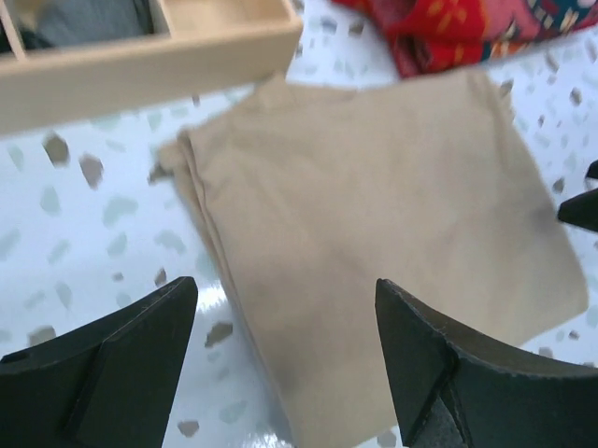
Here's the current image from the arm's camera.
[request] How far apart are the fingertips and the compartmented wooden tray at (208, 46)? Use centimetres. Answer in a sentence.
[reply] From the fingertips, the distance to the compartmented wooden tray at (208, 46) comes to 15.0 centimetres.
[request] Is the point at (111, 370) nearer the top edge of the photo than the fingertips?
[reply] No.
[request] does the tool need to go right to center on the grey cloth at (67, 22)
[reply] no
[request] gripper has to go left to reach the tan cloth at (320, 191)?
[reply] no
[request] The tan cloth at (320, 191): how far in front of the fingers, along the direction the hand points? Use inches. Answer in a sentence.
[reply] Depth-wise, along the approach, the tan cloth at (320, 191) lies in front of the fingers by 3.8 inches.
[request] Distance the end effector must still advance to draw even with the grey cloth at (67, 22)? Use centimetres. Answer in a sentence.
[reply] The forward distance from the fingertips along the gripper's pointing direction to the grey cloth at (67, 22) is 12.9 centimetres.
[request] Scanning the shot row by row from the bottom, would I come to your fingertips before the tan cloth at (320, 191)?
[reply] Yes.
